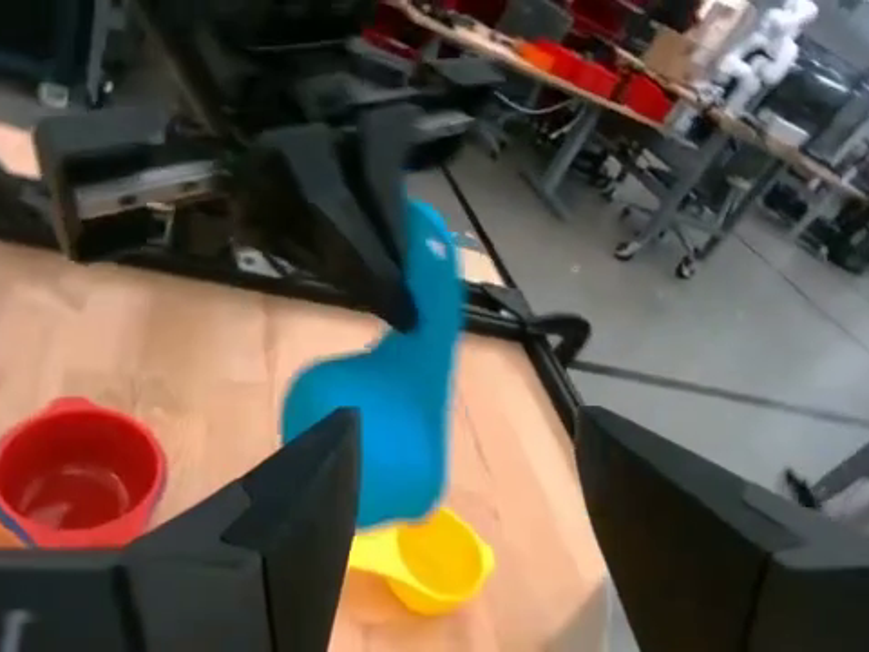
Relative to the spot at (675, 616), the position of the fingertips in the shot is higher.
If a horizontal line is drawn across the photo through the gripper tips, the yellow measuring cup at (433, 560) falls below it.
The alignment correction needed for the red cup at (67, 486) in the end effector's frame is 7.8 inches to the left and 5.4 inches down.
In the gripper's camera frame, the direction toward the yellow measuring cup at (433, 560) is down.
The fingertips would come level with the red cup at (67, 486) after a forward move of 6.8 inches.
